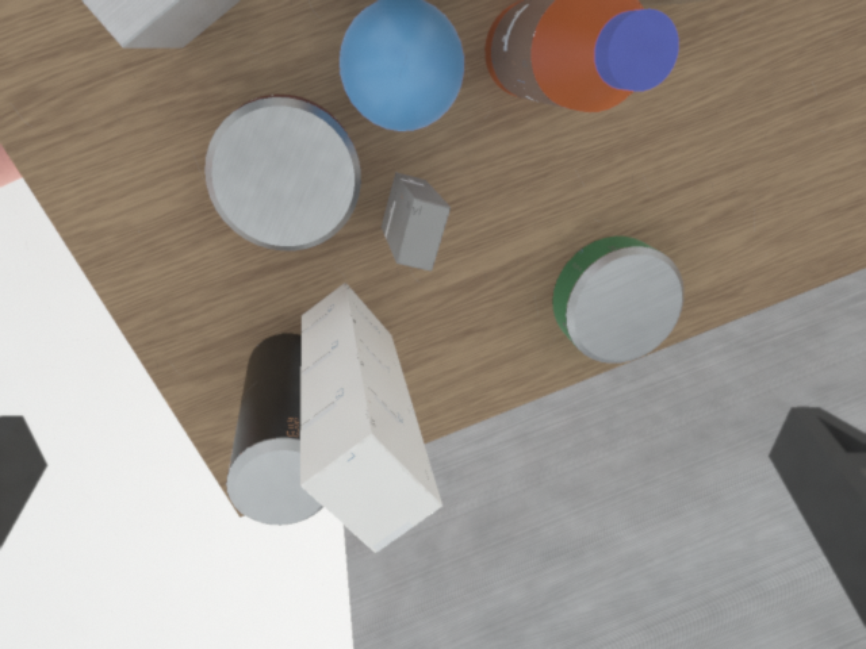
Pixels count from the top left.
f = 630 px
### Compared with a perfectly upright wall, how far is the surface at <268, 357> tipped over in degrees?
0°

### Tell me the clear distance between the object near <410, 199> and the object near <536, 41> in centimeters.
7.1 cm

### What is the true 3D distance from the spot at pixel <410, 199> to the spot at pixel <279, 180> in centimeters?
7.6 cm

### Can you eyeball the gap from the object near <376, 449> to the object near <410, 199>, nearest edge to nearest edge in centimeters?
4.4 cm

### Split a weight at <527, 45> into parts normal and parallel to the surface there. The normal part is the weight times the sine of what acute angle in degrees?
0°

